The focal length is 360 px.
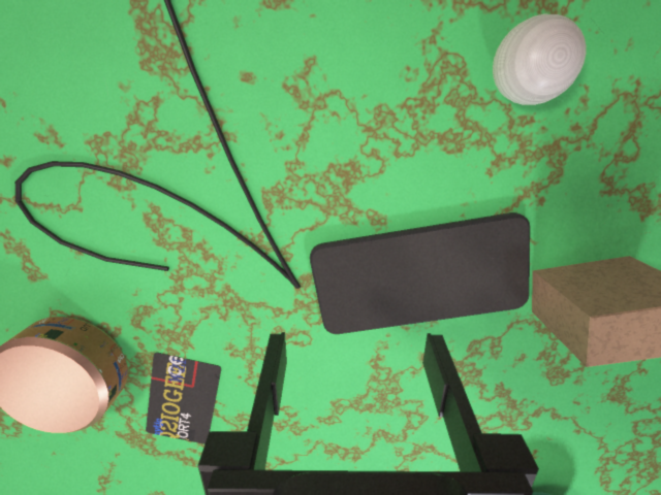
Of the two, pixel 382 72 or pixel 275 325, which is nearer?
pixel 382 72

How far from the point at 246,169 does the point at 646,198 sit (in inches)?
10.35

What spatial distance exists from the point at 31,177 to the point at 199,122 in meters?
0.12

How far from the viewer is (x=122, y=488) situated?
34.0 centimetres

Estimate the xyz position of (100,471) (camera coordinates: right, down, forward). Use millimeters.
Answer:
(-210, 206, 333)

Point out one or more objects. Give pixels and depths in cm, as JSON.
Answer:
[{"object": "box", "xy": [601, 308], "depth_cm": 20.4}, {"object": "can", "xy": [60, 374], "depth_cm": 25.2}, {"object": "phone", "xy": [423, 273], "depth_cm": 25.1}, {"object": "card", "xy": [182, 397], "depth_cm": 30.1}, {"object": "ball", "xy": [539, 59], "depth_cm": 17.6}]

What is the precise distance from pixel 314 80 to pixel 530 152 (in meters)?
0.14

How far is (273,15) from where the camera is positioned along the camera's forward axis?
0.21m

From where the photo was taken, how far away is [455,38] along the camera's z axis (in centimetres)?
20.9

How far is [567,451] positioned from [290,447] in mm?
241

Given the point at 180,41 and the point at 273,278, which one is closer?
the point at 180,41

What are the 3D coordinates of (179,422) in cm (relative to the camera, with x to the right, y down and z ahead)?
(-12.9, 14.9, 31.0)

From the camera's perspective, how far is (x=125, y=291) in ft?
0.88

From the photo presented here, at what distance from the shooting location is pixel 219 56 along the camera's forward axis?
0.21 metres

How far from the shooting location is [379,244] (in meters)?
0.24

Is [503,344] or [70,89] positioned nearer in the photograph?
[70,89]

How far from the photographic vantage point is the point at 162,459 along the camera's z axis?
327 mm

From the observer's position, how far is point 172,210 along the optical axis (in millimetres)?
247
